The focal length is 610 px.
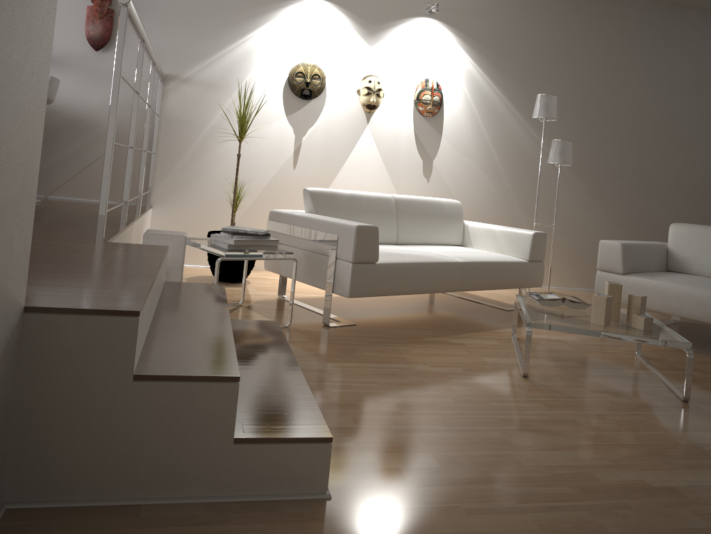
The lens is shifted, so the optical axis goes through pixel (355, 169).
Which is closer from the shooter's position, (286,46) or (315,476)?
(315,476)

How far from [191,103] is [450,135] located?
222 cm

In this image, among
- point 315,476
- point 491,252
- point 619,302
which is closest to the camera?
point 315,476

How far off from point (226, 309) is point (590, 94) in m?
4.59

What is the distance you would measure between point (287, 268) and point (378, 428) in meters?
1.75

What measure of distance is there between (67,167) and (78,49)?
0.90m

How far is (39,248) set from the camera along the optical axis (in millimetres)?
2203

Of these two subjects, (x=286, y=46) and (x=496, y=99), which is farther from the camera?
(x=496, y=99)

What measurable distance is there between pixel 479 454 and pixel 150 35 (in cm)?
399

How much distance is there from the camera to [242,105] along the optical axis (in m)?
4.94

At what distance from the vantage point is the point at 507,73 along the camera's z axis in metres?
5.51

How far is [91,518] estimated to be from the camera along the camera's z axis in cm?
136

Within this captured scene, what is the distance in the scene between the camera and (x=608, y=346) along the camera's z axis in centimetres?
352

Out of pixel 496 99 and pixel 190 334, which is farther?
pixel 496 99

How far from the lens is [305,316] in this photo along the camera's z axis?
3529 mm

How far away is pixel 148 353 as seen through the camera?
5.27 feet

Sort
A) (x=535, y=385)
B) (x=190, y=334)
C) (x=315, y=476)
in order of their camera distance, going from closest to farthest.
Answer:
(x=315, y=476)
(x=190, y=334)
(x=535, y=385)

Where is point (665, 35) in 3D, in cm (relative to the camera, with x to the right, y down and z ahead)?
(301, -131, 591)

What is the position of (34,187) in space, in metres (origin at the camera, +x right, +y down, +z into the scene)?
(-0.72, 0.04, 1.36)

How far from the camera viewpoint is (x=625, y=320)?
3017 mm

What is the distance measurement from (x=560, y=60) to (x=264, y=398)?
4734 millimetres

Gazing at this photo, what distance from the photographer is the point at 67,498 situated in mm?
1406

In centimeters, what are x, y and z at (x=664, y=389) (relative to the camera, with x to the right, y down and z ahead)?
(141, 100, 278)
